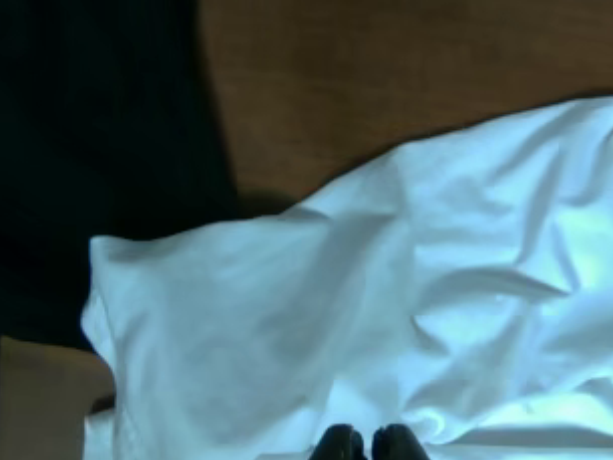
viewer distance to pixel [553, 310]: 303 mm
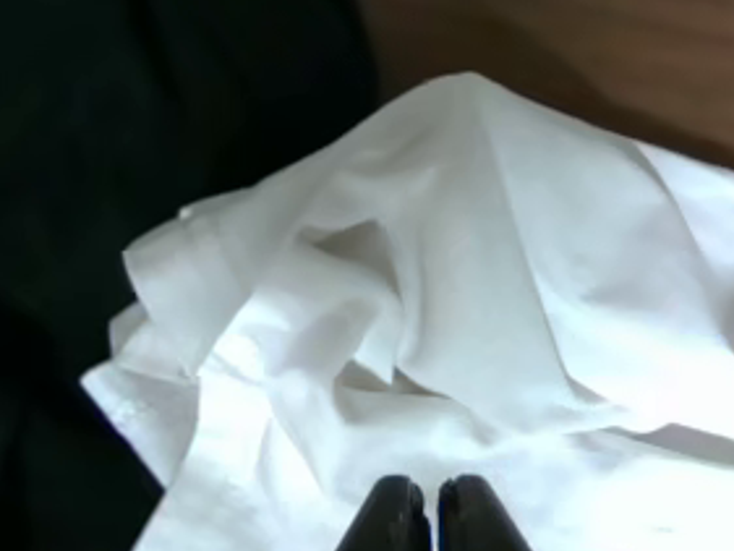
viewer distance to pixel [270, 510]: 234 mm
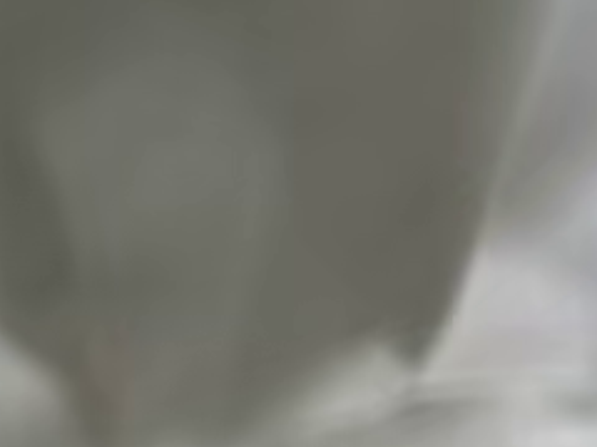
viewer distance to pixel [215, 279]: 155 mm
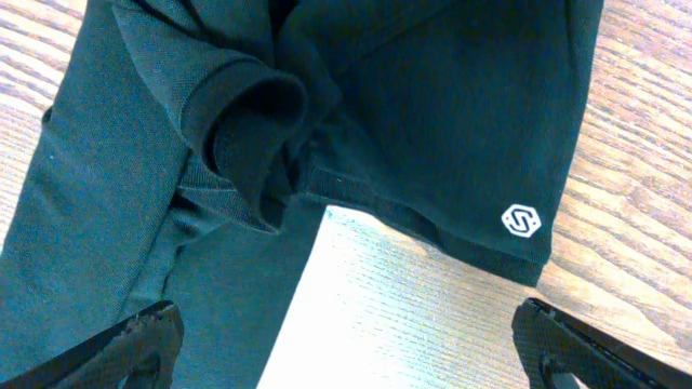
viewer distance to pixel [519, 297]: 205 mm
